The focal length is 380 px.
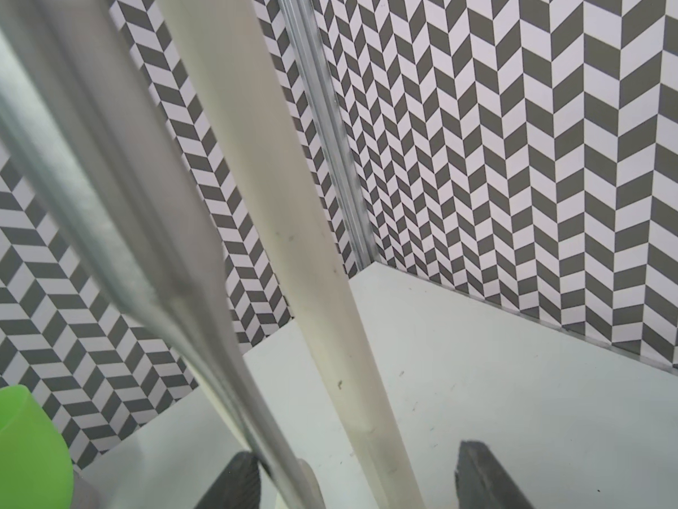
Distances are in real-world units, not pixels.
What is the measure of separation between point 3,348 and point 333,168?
0.494 metres

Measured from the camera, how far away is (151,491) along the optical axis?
0.394m

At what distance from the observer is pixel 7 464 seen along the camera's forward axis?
257 millimetres

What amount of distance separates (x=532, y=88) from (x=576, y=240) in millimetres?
147

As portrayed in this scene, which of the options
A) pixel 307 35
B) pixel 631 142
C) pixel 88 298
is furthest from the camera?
pixel 307 35

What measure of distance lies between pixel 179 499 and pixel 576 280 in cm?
45.6

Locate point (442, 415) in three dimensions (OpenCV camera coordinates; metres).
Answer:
(0.102, 0.150, 0.391)

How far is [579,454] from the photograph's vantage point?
1.067 ft

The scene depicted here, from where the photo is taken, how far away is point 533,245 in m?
0.432

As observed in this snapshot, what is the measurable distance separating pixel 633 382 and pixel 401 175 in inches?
13.26

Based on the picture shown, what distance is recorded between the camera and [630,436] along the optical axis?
327 millimetres

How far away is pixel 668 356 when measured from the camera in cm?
37.5

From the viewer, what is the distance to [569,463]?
0.321 m

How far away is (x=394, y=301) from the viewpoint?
0.573 metres

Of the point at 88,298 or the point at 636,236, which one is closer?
the point at 636,236

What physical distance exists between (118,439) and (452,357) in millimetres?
474

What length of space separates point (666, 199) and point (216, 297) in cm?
38.0

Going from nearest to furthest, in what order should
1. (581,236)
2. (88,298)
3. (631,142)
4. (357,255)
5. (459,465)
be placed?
(459,465) → (631,142) → (581,236) → (88,298) → (357,255)

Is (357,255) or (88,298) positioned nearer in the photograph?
(88,298)

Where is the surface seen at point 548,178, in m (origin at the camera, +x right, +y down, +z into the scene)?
(0.206, -0.070, 0.381)

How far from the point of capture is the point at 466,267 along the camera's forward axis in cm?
53.5

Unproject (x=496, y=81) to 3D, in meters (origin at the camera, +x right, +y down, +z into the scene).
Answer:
(0.153, -0.158, 0.372)

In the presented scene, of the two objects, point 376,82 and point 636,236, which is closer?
point 636,236
